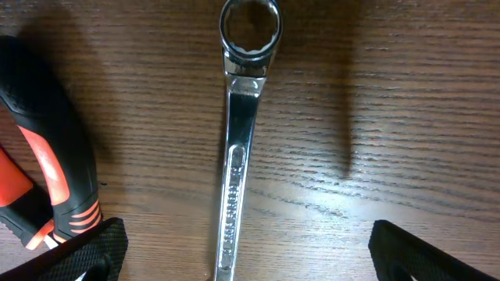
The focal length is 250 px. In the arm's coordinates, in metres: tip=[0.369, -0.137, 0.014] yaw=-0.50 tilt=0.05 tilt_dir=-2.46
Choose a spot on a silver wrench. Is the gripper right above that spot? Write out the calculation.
Silver wrench: at (247, 65)
Spot straight below the gripper: (248, 196)
Offset right in the image ≈ -0.001 m
Offset up in the image ≈ 0.060 m
Image right, in the arm's axes = (cos(yaw), sin(yaw)) = (cos(-0.50), sin(-0.50)) = (0.878, -0.479)
Image up, in the arm's axes = (-sin(yaw), cos(yaw)) = (0.479, 0.878)
Move = offset right · image right + offset up · image up = -0.001 · (0.878, -0.479) + 0.060 · (0.479, 0.878) = (0.028, 0.053) m
Goal = tip + move = (0.369, -0.137) + (0.028, 0.053) = (0.397, -0.084) m
Distance to move = √(0.028² + 0.053²) = 0.060 m
Lined up (within 0.02 m)? 0.060 ≥ 0.02, so no
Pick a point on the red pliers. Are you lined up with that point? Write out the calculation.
Red pliers: at (33, 97)
Spot straight below the gripper: (248, 196)
Offset right in the image ≈ -0.072 m
Offset up in the image ≈ 0.048 m
Image right, in the arm's axes = (cos(yaw), sin(yaw)) = (cos(-0.50), sin(-0.50)) = (0.878, -0.479)
Image up, in the arm's axes = (-sin(yaw), cos(yaw)) = (0.479, 0.878)
Move = offset right · image right + offset up · image up = -0.072 · (0.878, -0.479) + 0.048 · (0.479, 0.878) = (-0.040, 0.077) m
Goal = tip + move = (0.369, -0.137) + (-0.040, 0.077) = (0.329, -0.060) m
Distance to move = √((-0.040)² + 0.077²) = 0.087 m
Lined up (within 0.02 m)? 0.087 ≥ 0.02, so no
